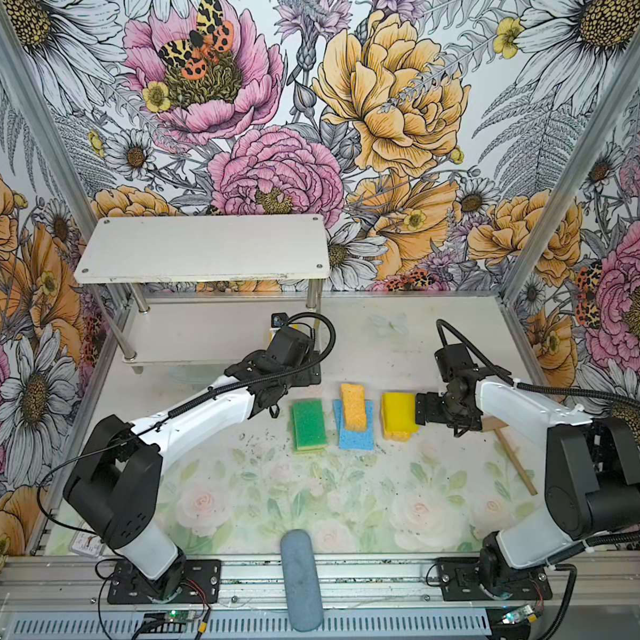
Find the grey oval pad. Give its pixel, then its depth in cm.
(297, 554), 75.7 cm
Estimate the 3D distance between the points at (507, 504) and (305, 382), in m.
0.50
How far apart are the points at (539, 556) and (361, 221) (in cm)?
82.2
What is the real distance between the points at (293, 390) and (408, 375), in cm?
30.8
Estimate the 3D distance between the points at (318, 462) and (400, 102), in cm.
81.0
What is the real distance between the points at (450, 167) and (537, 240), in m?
0.36
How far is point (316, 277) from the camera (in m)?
0.82
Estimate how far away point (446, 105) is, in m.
0.88
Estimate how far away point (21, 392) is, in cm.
83.0
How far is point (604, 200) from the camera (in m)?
0.91
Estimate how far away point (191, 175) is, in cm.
98.9
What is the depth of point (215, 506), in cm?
84.3
